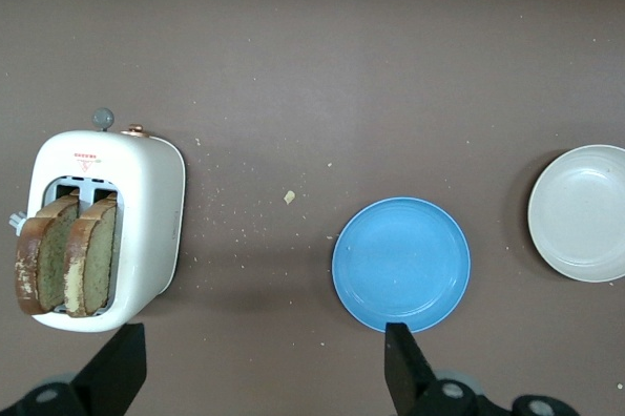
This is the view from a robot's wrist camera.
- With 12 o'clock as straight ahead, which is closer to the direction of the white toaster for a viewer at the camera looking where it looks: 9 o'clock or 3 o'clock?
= 9 o'clock
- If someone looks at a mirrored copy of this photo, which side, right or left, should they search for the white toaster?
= right
